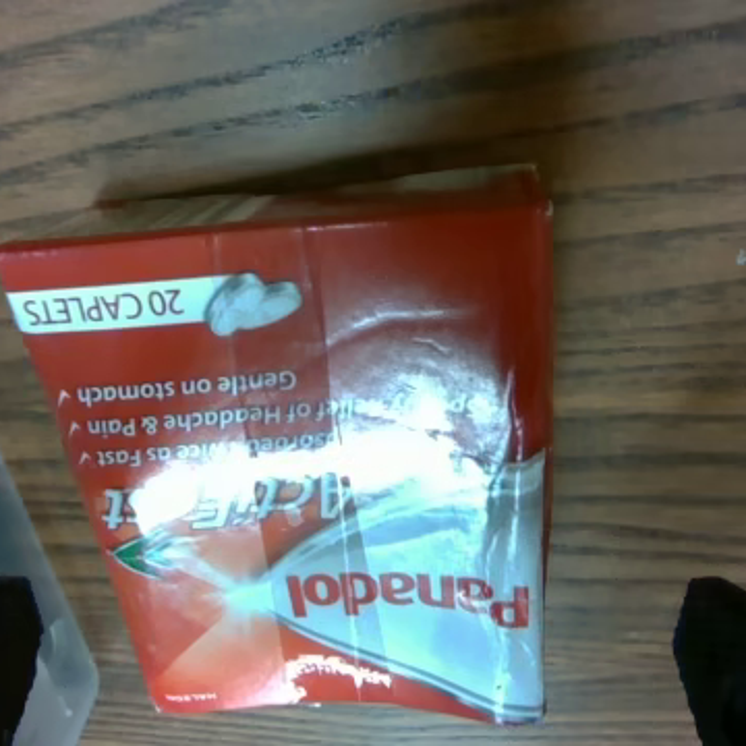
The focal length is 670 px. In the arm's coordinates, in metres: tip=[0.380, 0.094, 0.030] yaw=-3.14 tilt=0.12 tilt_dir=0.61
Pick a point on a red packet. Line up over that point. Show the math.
Red packet: at (293, 342)
Going straight down, the gripper lands at: (353, 573)
Gap right in the picture ≈ -0.008 m
Gap up in the picture ≈ 0.038 m
Picture right, in the arm's axes = (cos(yaw), sin(yaw)) = (cos(-3.14), sin(-3.14)) = (-1.000, -0.002)
Picture up, in the arm's axes = (-sin(yaw), cos(yaw)) = (0.002, -1.000)
Move = gap right · picture right + gap up · picture up = -0.008 · (-1.000, -0.002) + 0.038 · (0.002, -1.000) = (0.008, -0.038) m
New position = tip + move = (0.380, 0.094) + (0.008, -0.038) = (0.388, 0.056) m
Distance to move = √(0.008² + (-0.038)²) = 0.039 m
Lined up already (within 0.02 m)? 0.039 ≥ 0.02, so no
